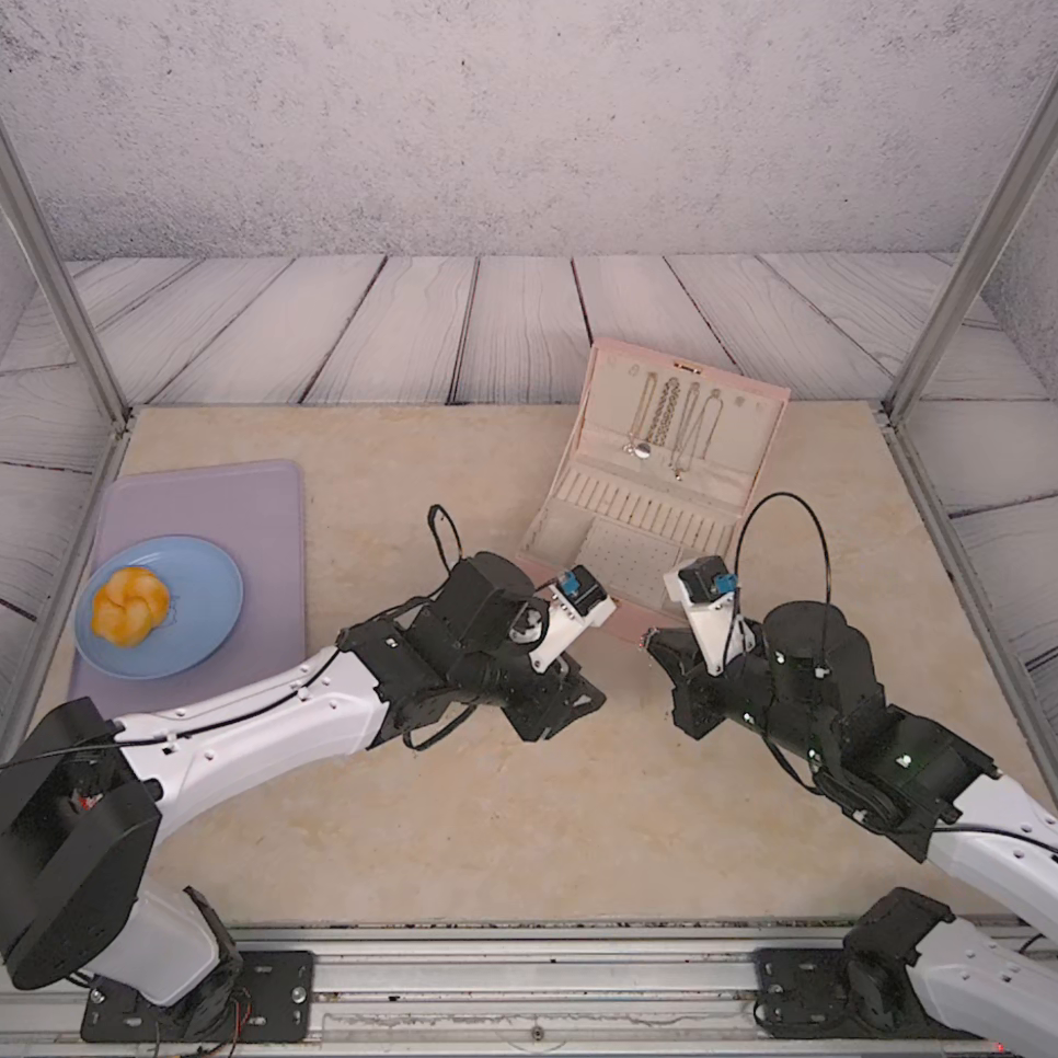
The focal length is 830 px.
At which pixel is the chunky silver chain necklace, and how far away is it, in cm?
(660, 425), 100.9 cm
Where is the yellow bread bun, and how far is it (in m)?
(128, 608), 0.977 m
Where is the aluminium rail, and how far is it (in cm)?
(400, 1009), 75.1 cm
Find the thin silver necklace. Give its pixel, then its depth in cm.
(716, 404), 96.1 cm
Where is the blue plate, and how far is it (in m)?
(205, 582), 1.026 m
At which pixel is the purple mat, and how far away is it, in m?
(265, 533), 1.077 m
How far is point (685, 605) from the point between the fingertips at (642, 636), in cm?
10.7
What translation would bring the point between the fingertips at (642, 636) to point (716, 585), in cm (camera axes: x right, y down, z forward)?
3.4, -6.5, -11.8
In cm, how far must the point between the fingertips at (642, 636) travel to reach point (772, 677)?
17.6
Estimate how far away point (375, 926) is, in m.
0.810
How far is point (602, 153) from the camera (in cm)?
97.2
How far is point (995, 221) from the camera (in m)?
1.011
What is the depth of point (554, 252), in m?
1.073
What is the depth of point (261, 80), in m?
0.911
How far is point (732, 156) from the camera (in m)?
0.977
